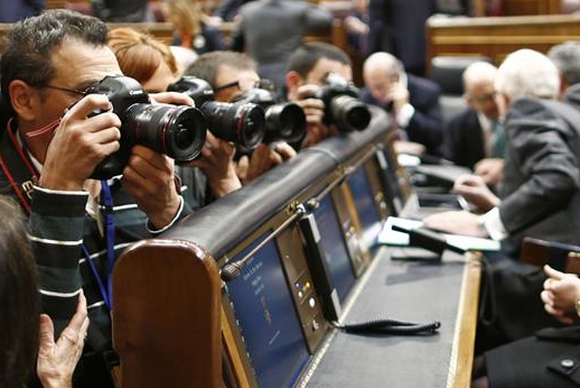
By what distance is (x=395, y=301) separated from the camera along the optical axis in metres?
2.07

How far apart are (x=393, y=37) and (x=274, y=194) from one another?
12.5 ft

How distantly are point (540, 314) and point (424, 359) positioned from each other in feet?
3.11

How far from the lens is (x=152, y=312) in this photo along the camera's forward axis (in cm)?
126

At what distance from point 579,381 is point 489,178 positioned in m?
1.66

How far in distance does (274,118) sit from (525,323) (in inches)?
40.9

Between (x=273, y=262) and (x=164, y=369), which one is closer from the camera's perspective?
(x=164, y=369)

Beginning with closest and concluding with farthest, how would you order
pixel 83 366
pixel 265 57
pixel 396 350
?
pixel 83 366, pixel 396 350, pixel 265 57

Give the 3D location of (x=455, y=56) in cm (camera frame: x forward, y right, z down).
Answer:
(545, 102, -84)

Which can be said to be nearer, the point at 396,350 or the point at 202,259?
the point at 202,259

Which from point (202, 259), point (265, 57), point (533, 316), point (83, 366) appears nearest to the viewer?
point (202, 259)

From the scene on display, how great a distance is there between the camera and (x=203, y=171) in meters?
2.02

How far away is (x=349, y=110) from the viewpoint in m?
2.53

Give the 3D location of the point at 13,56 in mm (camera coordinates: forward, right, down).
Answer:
(1478, -431, -218)

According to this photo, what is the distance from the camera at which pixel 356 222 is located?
7.97 feet

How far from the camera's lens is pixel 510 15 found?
22.1 feet

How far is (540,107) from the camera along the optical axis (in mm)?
2619

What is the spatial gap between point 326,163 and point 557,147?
786mm

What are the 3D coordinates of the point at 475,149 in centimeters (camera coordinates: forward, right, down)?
(432, 90, -21)

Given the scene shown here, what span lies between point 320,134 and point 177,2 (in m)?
2.71

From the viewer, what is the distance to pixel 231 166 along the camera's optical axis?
196cm

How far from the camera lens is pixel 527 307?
251 centimetres

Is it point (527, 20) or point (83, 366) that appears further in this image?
point (527, 20)
